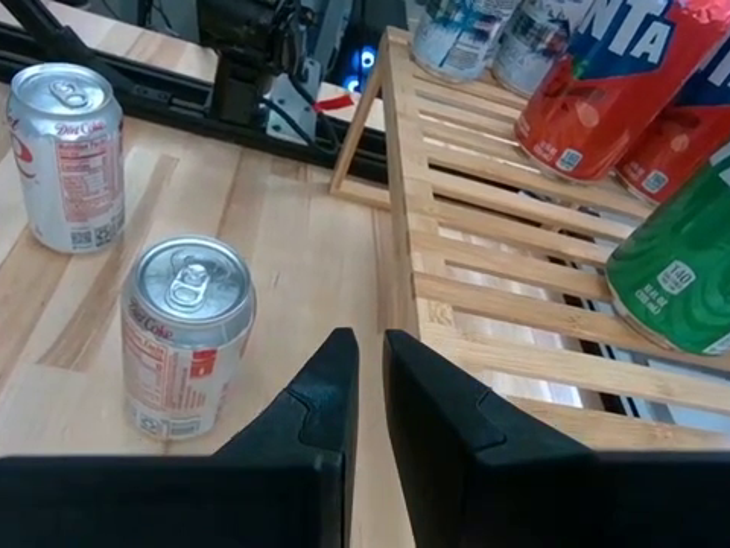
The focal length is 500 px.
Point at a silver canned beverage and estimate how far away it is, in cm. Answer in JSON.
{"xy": [537, 32], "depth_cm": 34.5}
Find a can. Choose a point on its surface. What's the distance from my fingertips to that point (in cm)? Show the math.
Where the fingertips would meet: pixel (380, 354), depth ≈ 10.9 cm
Can: pixel (64, 107), depth ≈ 28.8 cm
Ahead = object depth − fingertip depth = 28.8 − 10.9 = 17.9 cm
Right of the fingertips ≈ -16.8 cm
Down from the fingertips ≈ -11.4 cm
Distance = √(ahead² + right² + down²) = √(17.9² + (-16.8)² + (-11.4)²) = 27.1 cm
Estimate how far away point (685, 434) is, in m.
0.196
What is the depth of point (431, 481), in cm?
7.3
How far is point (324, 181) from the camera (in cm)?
51.4
